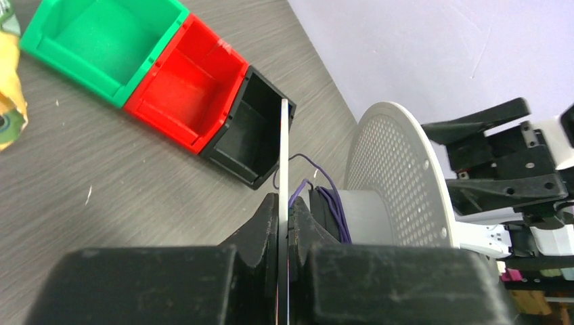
Okay, the spot at pixel x=469, y=76 versus the spot at pixel x=64, y=135: which one's closer to the camera? Use a full sentence.
Between the spot at pixel x=469, y=76 and the spot at pixel x=64, y=135, the lens is nearest to the spot at pixel x=64, y=135.
Which of the two, the spot at pixel x=549, y=134 or the spot at pixel x=220, y=99, is further from the camera? Use a full sentence.
Of the spot at pixel x=549, y=134 and the spot at pixel x=220, y=99, the one with the larger depth is the spot at pixel x=220, y=99.
Given the spot at pixel x=350, y=196 and the spot at pixel x=147, y=19, return the one farther from the camera. Use a full sentence.
Of the spot at pixel x=350, y=196 and the spot at pixel x=147, y=19, the one farther from the camera is the spot at pixel x=147, y=19.
Calculate the distance from the spot at pixel x=64, y=135 to the spot at pixel x=549, y=134. (Unit: centimeters) Use a full sentence.
The straight-line distance between the spot at pixel x=64, y=135 and the spot at pixel x=549, y=134 is 52.9 cm.
is the spot at pixel x=277, y=218 further away than 4 cm from cam
Answer yes or no.
yes
